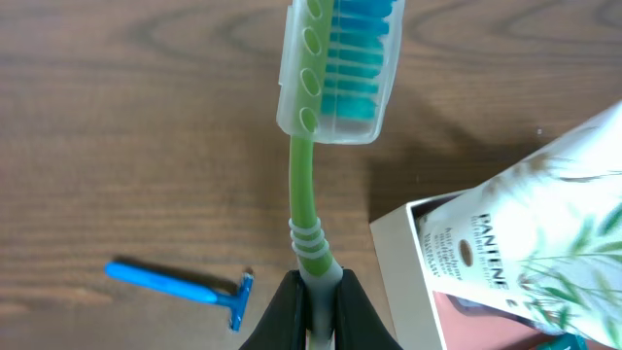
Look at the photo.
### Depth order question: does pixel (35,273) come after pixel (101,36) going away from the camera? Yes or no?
No.

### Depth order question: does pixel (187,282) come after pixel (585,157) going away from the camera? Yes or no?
Yes.

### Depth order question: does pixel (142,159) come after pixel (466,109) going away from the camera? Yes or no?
No.

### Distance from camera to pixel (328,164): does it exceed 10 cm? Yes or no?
Yes.

